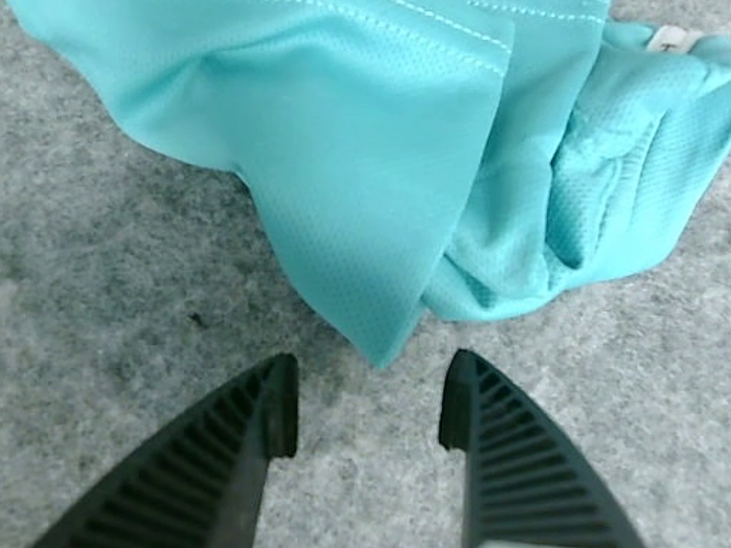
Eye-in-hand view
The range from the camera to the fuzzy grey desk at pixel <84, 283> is 15.0cm.
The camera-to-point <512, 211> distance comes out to 13.6cm.
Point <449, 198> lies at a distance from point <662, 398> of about 8.3cm.
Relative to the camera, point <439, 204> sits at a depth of 12.3cm.
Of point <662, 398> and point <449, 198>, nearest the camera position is point <449, 198>.
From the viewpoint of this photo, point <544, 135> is 13.7cm away.
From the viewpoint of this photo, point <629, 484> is 15.6cm away.
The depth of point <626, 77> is 13.9cm.
